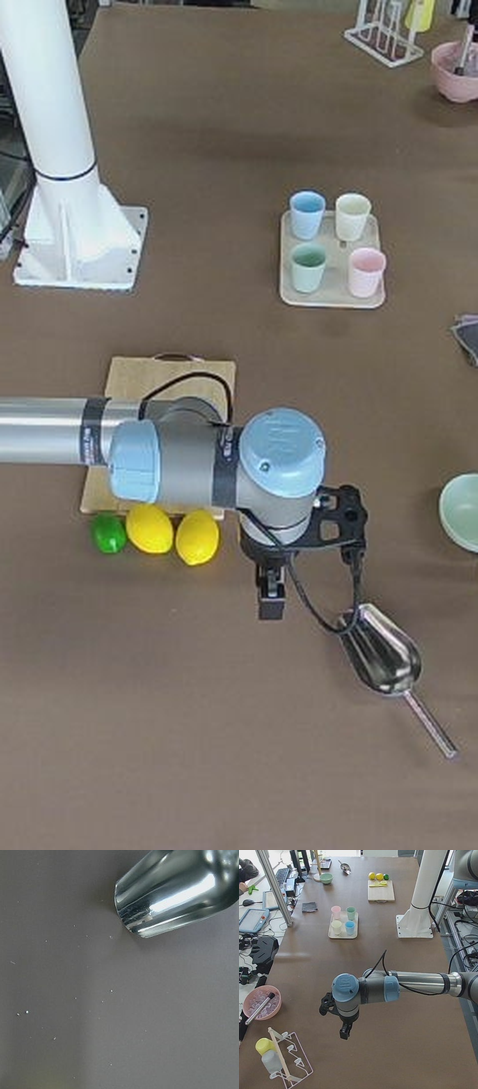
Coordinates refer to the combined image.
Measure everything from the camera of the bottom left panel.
In the real scene, the point at 30,936 and the metal scoop at 186,877 are separated by 19.0 centimeters, point to point.
Taking depth into account, the point at 188,850 and the point at 14,933 are 21.8 centimeters apart.
From where the picture was taken, the metal scoop at 186,877 is about 31.1 centimeters away.
Looking through the camera, the point at 188,850 is about 30.6 centimeters away.
